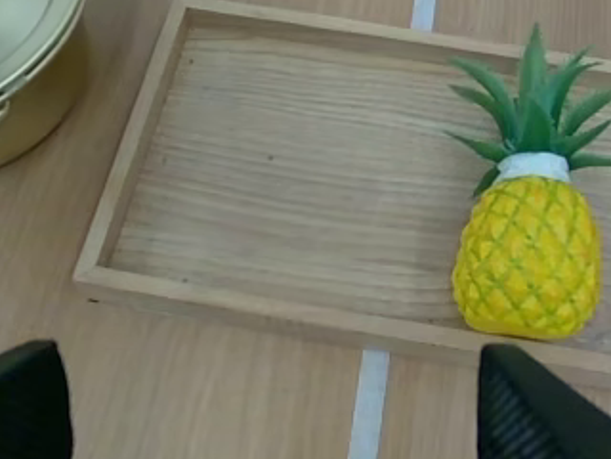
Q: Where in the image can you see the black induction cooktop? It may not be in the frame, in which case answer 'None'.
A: None
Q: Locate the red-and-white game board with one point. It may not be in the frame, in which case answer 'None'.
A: None
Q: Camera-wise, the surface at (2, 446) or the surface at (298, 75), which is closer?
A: The surface at (2, 446)
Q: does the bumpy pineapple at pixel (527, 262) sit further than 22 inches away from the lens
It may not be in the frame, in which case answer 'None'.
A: No
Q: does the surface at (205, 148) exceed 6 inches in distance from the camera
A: Yes
